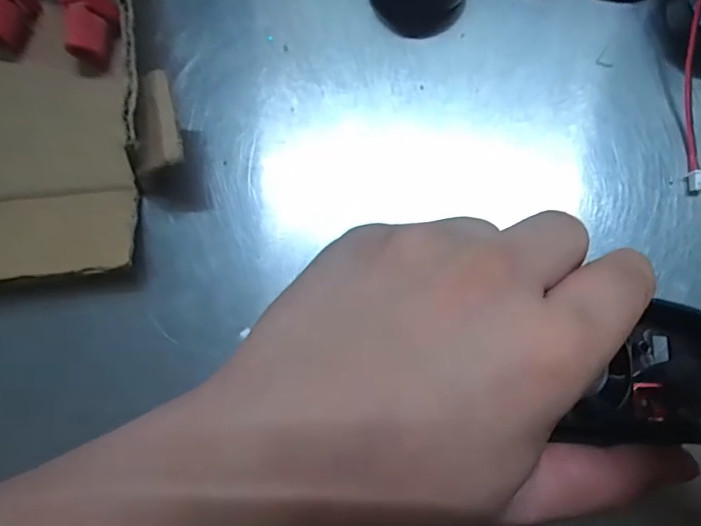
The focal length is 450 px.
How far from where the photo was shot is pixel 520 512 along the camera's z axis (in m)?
0.113

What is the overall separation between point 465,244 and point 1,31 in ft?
0.616

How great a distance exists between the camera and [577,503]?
0.117 m

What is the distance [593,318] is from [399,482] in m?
0.061

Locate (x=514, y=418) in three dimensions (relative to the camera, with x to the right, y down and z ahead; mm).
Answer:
(37, 35, 93)

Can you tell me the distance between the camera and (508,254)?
0.394ft

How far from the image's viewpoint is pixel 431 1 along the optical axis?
20.4cm

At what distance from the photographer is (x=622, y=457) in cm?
12.2

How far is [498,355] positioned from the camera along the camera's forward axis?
9.6 centimetres

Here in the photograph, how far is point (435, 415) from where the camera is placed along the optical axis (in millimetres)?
96

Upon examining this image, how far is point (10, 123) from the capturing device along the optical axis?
218 millimetres

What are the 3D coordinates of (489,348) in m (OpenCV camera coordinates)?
(0.032, 0.020, 0.097)

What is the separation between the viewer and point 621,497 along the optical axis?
117 millimetres

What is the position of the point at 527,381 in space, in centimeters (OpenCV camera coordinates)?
(4.0, 2.7, 9.5)
